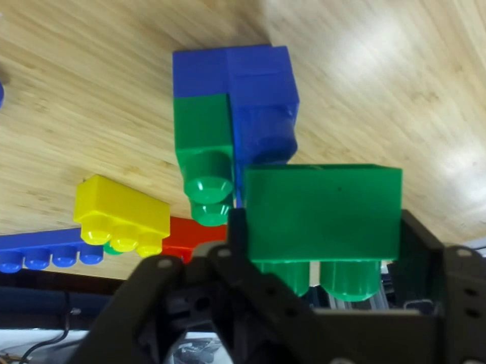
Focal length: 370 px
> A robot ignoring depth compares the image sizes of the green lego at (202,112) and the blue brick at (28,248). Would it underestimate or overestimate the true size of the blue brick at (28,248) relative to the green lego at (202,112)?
underestimate
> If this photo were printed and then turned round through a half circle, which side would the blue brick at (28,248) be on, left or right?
right
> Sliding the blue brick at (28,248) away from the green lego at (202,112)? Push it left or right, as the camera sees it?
left
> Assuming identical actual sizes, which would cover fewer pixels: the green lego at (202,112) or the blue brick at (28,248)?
the blue brick
